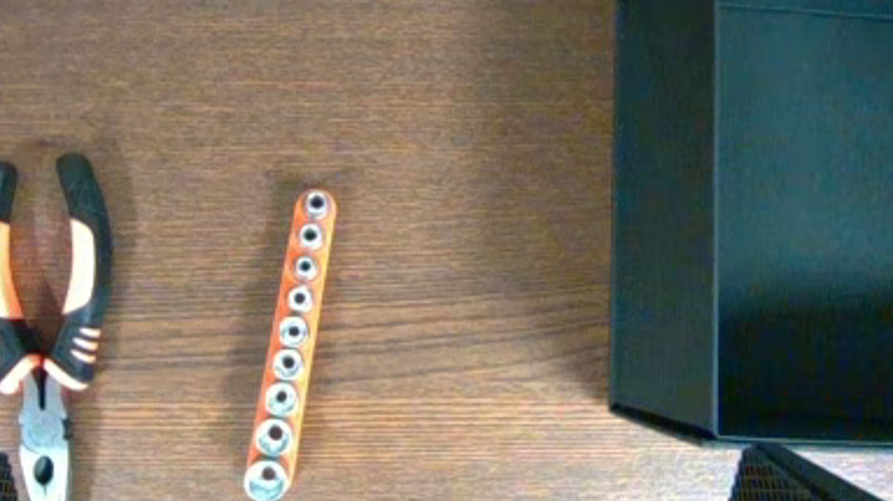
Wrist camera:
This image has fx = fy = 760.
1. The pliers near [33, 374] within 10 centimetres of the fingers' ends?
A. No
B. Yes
A. No
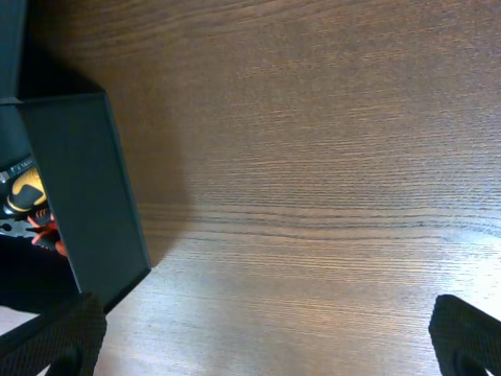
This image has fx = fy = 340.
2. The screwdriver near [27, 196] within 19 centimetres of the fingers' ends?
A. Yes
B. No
B. No
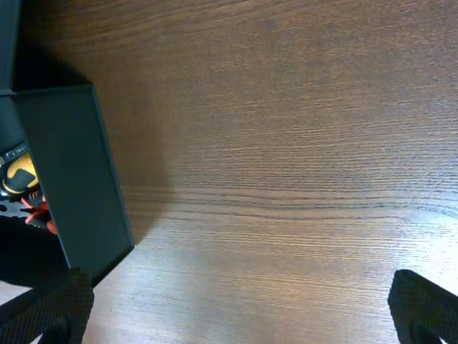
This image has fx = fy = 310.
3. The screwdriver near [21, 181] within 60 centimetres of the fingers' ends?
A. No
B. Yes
B. Yes
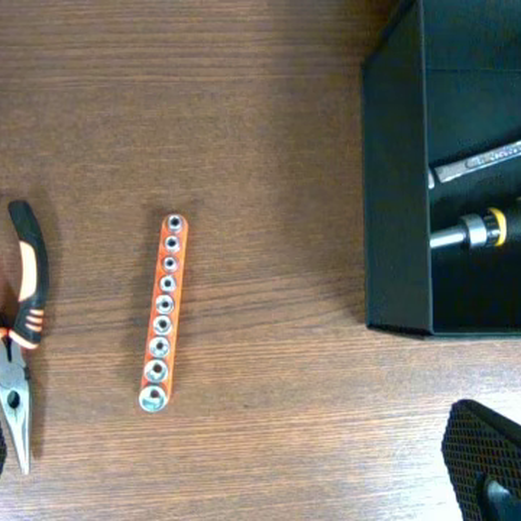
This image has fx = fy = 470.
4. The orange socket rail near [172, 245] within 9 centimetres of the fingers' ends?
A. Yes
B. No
B. No
